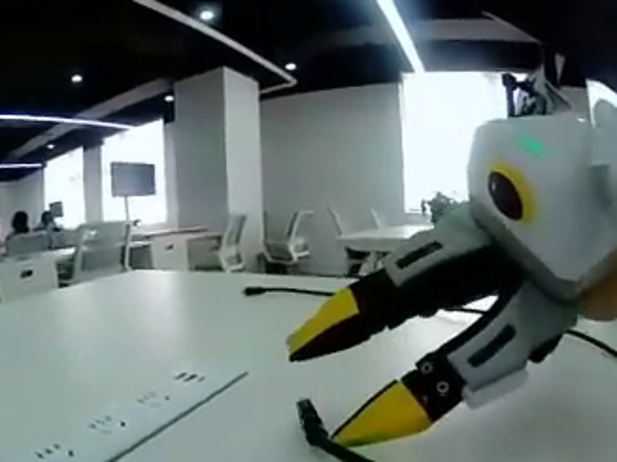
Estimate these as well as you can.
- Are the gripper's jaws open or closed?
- Open
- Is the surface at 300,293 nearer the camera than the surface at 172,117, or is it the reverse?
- the surface at 300,293
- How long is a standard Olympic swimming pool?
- 50 metres
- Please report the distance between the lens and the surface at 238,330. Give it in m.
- 0.42 meters
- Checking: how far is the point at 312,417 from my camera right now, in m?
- 0.19 meters
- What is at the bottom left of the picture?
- It is a white socket strip.
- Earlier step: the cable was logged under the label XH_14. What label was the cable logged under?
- XH_14
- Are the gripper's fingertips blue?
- No, the gripper's fingertips are yellow.
